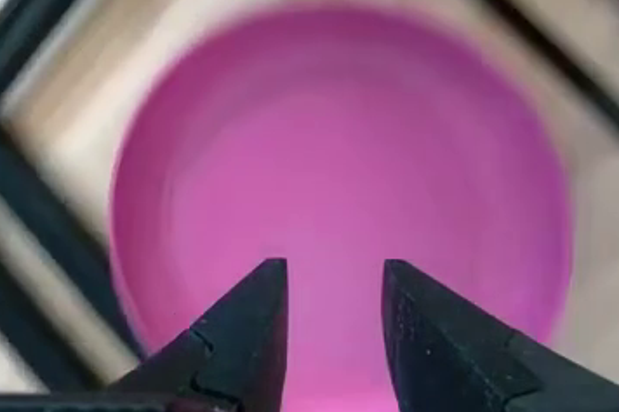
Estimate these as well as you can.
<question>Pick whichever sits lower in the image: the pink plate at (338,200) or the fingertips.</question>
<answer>the fingertips</answer>
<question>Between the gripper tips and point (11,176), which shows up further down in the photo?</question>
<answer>the gripper tips</answer>
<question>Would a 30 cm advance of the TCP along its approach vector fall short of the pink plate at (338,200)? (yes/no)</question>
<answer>no</answer>
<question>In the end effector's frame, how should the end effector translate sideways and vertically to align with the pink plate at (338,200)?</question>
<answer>right 1.1 cm, then down 3.8 cm</answer>
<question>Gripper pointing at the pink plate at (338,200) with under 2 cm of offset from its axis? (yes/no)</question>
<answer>no</answer>
